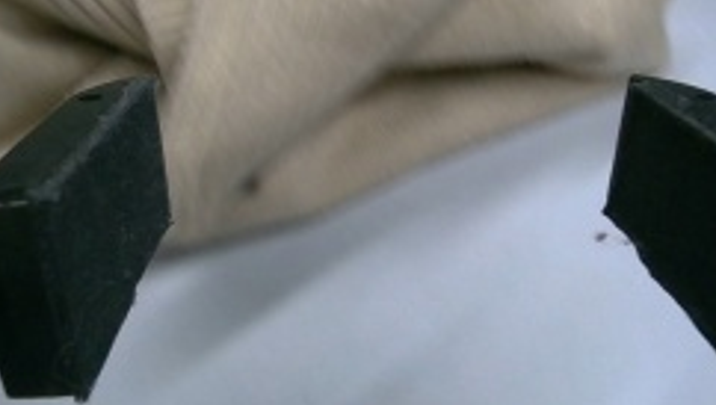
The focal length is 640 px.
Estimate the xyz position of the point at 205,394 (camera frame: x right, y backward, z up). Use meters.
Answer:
(-0.034, -0.146, -0.043)

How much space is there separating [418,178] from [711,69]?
0.131 m

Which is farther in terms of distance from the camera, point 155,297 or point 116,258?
point 155,297

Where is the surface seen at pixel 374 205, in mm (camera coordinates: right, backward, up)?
(4, -182, -1)

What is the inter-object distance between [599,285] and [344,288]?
0.227 feet

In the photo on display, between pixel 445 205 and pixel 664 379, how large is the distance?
0.071 m

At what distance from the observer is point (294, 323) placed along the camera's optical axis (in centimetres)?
15.8

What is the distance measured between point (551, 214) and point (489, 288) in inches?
1.34

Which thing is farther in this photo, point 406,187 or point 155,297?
point 406,187

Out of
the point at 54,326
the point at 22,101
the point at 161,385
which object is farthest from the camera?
the point at 22,101

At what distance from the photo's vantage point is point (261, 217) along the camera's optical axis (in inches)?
6.78

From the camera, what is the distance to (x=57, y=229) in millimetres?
71

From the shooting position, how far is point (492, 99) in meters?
0.208

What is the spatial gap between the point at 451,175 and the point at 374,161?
2.4cm

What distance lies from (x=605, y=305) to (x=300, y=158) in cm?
9.2

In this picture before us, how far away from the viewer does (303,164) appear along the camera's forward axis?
182mm

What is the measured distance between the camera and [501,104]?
0.681 ft

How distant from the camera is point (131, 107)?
3.61 inches

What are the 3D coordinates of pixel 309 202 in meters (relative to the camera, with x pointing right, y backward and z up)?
(-0.013, -0.177, 0.000)

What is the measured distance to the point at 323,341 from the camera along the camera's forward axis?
0.156 meters

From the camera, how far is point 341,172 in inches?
7.24

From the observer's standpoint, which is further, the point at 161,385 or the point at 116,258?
the point at 161,385

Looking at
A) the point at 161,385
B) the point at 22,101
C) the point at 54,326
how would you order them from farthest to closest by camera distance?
1. the point at 22,101
2. the point at 161,385
3. the point at 54,326
